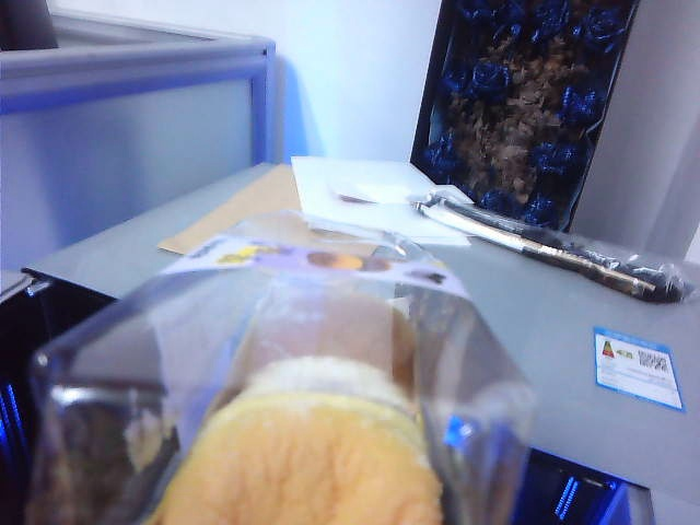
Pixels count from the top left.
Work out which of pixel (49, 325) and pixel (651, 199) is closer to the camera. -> pixel (49, 325)
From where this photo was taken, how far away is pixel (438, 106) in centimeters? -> about 63 centimeters
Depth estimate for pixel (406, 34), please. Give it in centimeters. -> about 73 centimeters
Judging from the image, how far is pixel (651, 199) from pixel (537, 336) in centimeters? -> about 49 centimeters
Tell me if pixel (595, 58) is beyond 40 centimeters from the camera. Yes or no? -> yes
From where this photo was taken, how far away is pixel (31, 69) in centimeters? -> about 44 centimeters
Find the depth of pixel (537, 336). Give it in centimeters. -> about 31 centimeters
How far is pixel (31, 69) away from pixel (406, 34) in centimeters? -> about 49 centimeters
